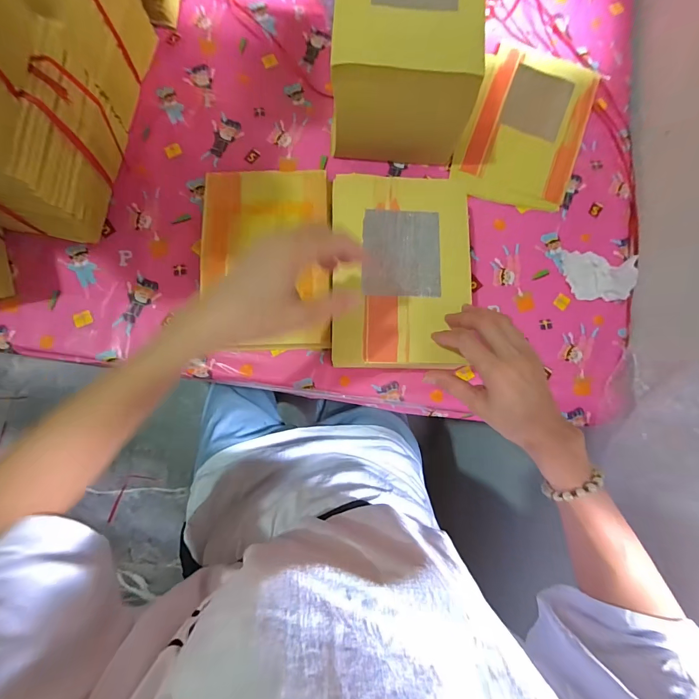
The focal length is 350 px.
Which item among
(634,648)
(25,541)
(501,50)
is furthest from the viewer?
(501,50)

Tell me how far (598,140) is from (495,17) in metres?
0.251

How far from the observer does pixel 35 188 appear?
1.127 feet

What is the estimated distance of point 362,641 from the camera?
0.195 meters

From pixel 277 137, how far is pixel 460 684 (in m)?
0.595

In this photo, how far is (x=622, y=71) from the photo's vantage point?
545mm

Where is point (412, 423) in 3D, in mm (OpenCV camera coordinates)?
(198, 233, 1106)

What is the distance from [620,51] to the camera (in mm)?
547

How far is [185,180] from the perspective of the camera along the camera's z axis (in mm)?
477

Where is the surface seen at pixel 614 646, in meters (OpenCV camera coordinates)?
(0.217, 0.243, 0.289)

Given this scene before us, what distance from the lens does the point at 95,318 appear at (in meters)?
0.447

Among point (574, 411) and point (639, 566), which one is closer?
point (639, 566)

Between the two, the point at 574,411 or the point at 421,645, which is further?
the point at 574,411

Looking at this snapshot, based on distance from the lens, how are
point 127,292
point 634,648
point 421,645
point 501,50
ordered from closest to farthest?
point 421,645 → point 634,648 → point 127,292 → point 501,50

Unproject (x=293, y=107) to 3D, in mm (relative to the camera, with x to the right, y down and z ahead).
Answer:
(-82, -352, 506)

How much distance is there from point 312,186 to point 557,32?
0.472 metres

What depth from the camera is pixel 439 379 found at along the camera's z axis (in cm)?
36.3

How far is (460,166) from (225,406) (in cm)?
54.6

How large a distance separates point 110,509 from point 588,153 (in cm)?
145.2

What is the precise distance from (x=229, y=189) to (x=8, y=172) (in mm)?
215

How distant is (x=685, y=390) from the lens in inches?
14.11

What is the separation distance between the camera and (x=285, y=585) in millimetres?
223

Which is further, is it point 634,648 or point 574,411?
point 574,411
